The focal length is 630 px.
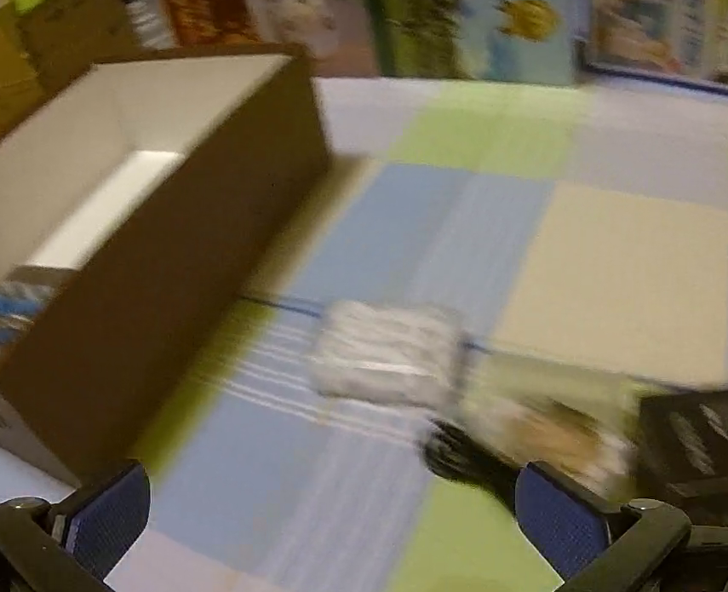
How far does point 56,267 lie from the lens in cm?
50.4

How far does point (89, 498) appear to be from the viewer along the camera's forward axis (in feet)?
0.317

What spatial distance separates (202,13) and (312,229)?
0.348 m

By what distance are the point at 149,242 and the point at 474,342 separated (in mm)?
197

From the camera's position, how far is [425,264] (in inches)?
16.95

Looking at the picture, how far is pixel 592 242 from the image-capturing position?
0.416m

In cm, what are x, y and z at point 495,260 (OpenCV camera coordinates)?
(8.8, -2.4, 42.2)

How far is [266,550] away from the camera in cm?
29.9

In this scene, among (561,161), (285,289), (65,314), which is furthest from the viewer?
(561,161)

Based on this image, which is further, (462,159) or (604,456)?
(462,159)

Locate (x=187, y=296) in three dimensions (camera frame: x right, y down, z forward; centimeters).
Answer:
(-10.8, 0.0, 38.3)

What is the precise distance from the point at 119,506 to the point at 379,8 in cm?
57.0

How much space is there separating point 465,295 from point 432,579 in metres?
0.187

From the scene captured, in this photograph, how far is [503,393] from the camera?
13.59 inches

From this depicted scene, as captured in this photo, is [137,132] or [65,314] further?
[137,132]

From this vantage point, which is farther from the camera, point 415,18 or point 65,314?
point 415,18

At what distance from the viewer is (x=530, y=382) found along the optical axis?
347mm

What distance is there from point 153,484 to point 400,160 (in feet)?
1.063

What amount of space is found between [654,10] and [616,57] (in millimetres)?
65

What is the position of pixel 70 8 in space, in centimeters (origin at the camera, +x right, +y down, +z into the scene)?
(-62.5, -62.8, 117.0)

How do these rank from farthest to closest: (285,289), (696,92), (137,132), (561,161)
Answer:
(137,132)
(696,92)
(561,161)
(285,289)

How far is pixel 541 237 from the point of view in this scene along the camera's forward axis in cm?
42.9

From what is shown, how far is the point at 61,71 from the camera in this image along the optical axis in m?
1.170
